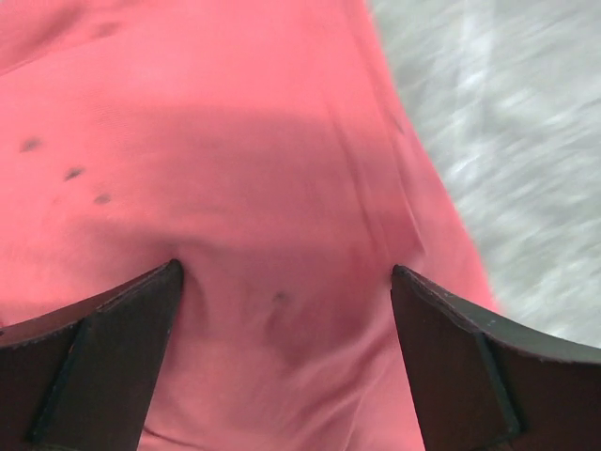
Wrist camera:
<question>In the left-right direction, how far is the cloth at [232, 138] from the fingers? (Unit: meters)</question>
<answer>left by 0.022</answer>
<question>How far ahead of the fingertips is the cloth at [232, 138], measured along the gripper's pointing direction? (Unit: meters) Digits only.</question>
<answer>0.041</answer>
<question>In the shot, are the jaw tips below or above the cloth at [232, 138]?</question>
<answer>below</answer>
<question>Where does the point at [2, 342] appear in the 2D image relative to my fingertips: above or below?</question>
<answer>below</answer>
